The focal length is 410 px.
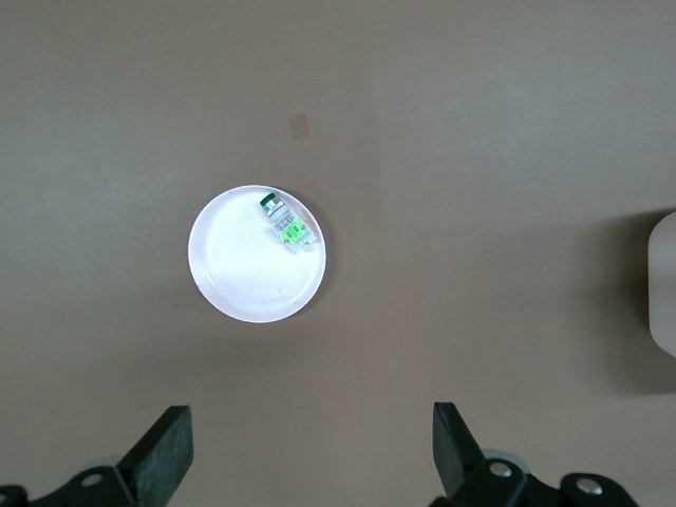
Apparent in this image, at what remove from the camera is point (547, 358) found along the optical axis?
1.852ft

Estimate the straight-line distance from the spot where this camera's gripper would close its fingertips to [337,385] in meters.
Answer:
0.437

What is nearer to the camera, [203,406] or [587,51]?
[587,51]

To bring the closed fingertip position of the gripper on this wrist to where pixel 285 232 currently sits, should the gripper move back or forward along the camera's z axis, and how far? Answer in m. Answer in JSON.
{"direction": "forward", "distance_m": 0.360}

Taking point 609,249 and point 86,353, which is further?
point 86,353

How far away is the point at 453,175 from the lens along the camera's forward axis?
1.751 feet

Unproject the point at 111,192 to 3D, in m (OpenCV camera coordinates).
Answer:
(-0.315, -0.090, 0.558)

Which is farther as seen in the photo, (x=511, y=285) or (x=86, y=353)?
(x=86, y=353)

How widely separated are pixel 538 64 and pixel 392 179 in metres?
0.229

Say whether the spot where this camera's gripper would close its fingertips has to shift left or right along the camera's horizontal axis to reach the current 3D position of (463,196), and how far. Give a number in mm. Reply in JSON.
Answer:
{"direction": "right", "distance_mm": 170}

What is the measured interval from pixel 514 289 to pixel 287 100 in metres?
0.393

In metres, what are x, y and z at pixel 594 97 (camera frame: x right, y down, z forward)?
(0.319, -0.202, 0.512)

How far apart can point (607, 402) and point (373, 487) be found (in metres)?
0.357

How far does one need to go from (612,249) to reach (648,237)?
0.156 ft

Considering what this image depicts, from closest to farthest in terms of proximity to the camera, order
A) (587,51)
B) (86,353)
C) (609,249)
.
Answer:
(587,51), (609,249), (86,353)

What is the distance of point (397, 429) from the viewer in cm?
59.0

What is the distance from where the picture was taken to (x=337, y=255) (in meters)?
0.556

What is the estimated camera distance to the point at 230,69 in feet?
1.727

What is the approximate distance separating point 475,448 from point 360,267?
0.443 m

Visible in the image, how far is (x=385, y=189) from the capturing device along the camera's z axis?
540mm

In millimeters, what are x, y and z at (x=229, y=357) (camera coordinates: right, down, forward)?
(-160, 143, 586)

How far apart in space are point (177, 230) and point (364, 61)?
0.334 m

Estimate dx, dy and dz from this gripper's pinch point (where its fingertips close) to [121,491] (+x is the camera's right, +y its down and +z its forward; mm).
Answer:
(-43, -6, -66)

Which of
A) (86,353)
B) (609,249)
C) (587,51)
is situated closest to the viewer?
(587,51)

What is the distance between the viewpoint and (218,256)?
56.1 cm

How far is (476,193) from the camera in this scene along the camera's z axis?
1.758 ft

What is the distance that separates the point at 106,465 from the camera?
0.110 metres
